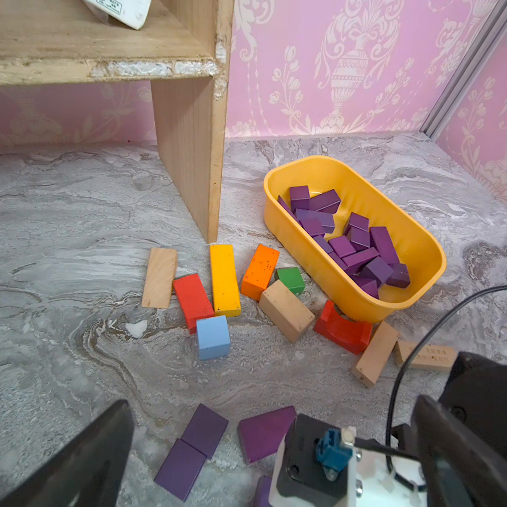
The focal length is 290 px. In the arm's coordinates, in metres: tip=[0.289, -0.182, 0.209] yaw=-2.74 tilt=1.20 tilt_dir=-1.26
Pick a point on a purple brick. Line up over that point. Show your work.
Purple brick: at (182, 465)
Spot straight below the gripper: (221, 474)
Error right in the picture ≈ -0.033 m
Error up in the picture ≈ 0.003 m
Picture right, in the arm's axes = (cos(yaw), sin(yaw)) = (cos(-2.74), sin(-2.74)) = (-0.920, -0.391)
Picture up, in the arm's axes = (-sin(yaw), cos(yaw)) = (0.391, -0.920)
Move = error right · picture right + error up · picture up = -0.033 · (-0.920, -0.391) + 0.003 · (0.391, -0.920) = (0.032, 0.010) m
New position = tip + move = (0.289, -0.182) + (0.032, 0.010) = (0.321, -0.172) m
Length of the move = √(0.032² + 0.010²) = 0.034 m
Lined up before moving (within 0.02 m)? 0.034 ≥ 0.02, so no
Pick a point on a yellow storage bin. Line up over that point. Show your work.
Yellow storage bin: at (323, 173)
Spot straight below the gripper: (221, 474)
Error right in the picture ≈ 0.118 m
Error up in the picture ≈ 0.370 m
Picture right, in the arm's axes = (cos(yaw), sin(yaw)) = (cos(-2.74), sin(-2.74)) = (-0.920, -0.391)
Picture up, in the arm's axes = (-sin(yaw), cos(yaw)) = (0.391, -0.920)
Move = error right · picture right + error up · picture up = 0.118 · (-0.920, -0.391) + 0.370 · (0.391, -0.920) = (0.036, -0.387) m
New position = tip + move = (0.289, -0.182) + (0.036, -0.387) = (0.325, -0.569) m
Length of the move = √(0.036² + (-0.387)²) = 0.389 m
Lined up before moving (within 0.02 m)? 0.389 ≥ 0.02, so no
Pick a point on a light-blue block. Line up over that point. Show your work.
Light-blue block: at (213, 328)
Spot straight below the gripper: (221, 474)
Error right in the picture ≈ -0.024 m
Error up in the picture ≈ 0.108 m
Picture right, in the arm's axes = (cos(yaw), sin(yaw)) = (cos(-2.74), sin(-2.74)) = (-0.920, -0.391)
Picture up, in the arm's axes = (-sin(yaw), cos(yaw)) = (0.391, -0.920)
Move = error right · picture right + error up · picture up = -0.024 · (-0.920, -0.391) + 0.108 · (0.391, -0.920) = (0.064, -0.090) m
New position = tip + move = (0.289, -0.182) + (0.064, -0.090) = (0.353, -0.272) m
Length of the move = √(0.064² + (-0.090)²) = 0.110 m
Lined up before moving (within 0.02 m)? 0.110 ≥ 0.02, so no
